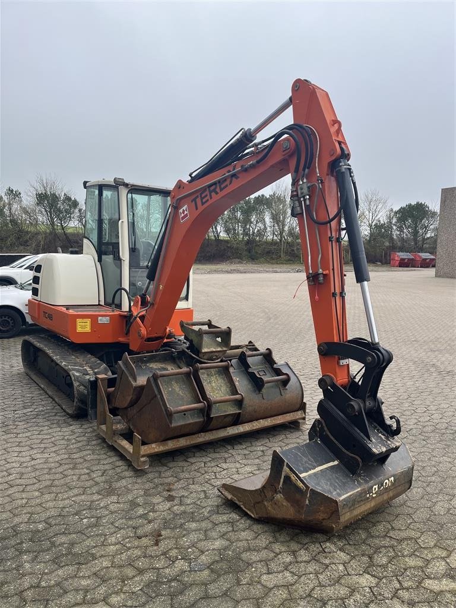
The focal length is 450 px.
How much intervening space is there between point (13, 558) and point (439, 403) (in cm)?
523

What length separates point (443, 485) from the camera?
3871mm

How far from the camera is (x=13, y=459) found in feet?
13.8

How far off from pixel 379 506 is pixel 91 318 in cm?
375

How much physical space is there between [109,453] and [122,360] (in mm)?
886

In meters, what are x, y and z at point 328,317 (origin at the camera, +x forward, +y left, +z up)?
(3.40, -0.75, -0.10)

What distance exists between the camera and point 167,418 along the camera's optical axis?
3.91 meters

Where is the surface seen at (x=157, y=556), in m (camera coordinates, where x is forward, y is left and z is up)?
(2.86, 0.44, -1.59)

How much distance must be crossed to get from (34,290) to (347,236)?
545 centimetres

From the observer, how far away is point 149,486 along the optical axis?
3.74m

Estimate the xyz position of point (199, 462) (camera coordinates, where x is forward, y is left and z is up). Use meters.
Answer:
(4.18, 0.26, -1.46)

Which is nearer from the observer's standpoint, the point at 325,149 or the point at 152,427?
the point at 325,149

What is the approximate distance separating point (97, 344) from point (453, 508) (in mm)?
4463

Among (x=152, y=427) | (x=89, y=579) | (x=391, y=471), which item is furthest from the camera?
(x=152, y=427)

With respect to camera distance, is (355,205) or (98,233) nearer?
(355,205)

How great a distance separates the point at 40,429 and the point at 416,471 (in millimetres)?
3804

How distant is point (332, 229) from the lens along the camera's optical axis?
3.41 meters

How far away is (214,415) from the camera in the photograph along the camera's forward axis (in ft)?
13.6

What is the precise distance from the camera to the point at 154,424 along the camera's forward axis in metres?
4.05

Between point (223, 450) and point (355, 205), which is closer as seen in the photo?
point (355, 205)

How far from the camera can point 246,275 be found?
1273 inches

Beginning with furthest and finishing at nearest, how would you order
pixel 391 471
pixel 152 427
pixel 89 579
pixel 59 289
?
pixel 59 289 → pixel 152 427 → pixel 391 471 → pixel 89 579

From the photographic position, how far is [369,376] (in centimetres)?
307
